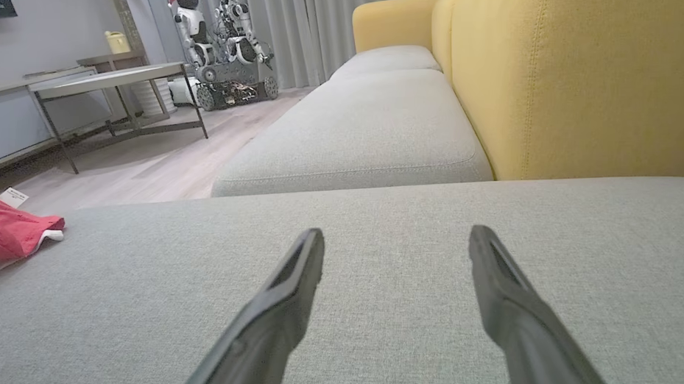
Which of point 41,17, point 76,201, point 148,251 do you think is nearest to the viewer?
point 148,251

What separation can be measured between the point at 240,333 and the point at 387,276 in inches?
9.52

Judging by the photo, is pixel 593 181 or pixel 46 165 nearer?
pixel 593 181

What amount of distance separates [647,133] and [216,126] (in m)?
2.655

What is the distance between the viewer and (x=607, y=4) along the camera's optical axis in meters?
0.445

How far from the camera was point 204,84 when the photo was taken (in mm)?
3368

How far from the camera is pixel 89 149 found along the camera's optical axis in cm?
266.1

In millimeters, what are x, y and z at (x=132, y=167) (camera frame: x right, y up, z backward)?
(-1126, 130, -2128)

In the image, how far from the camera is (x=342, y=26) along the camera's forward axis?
141.79 inches

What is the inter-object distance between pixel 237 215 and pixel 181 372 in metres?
0.238

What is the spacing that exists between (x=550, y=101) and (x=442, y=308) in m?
0.416

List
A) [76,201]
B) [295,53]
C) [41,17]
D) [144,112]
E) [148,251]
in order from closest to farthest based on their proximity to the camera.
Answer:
[148,251], [76,201], [41,17], [144,112], [295,53]

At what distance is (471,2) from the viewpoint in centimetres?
96.5

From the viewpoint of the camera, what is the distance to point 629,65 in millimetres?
463

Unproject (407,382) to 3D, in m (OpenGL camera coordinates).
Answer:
(0.040, -0.119, -0.216)

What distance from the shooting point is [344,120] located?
87.3 centimetres

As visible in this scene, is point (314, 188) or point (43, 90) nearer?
point (314, 188)

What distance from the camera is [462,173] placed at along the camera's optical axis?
2.124 ft

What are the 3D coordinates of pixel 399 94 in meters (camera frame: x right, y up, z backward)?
(0.168, 0.282, -1.054)

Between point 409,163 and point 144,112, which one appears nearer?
point 409,163

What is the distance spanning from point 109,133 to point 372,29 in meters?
2.166

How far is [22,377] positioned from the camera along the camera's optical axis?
28.9 centimetres

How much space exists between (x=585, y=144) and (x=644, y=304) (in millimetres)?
371
